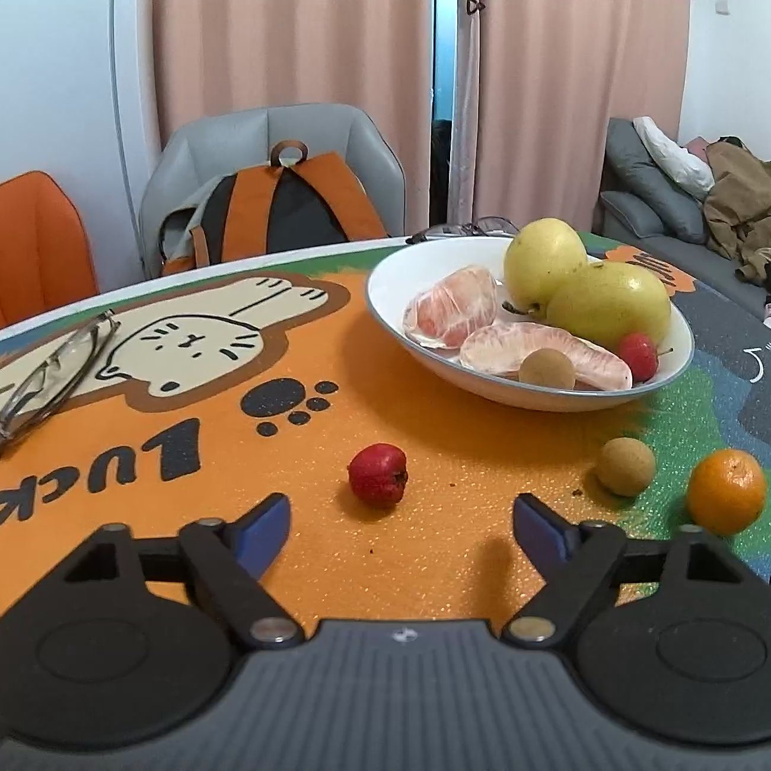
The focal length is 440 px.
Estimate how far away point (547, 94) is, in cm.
137.1
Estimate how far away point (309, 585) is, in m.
0.148
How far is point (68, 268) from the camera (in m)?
0.653
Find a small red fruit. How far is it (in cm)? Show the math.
Location: (379, 475)
Opposite edges: (377, 443), (377, 508)
Apparent size = 508 − 443 = 65 px
Real size ≈ 2.6 cm
Distance from the camera = focal length × real size ÷ apparent size = 440 × 2.6 ÷ 65 = 17.6 cm
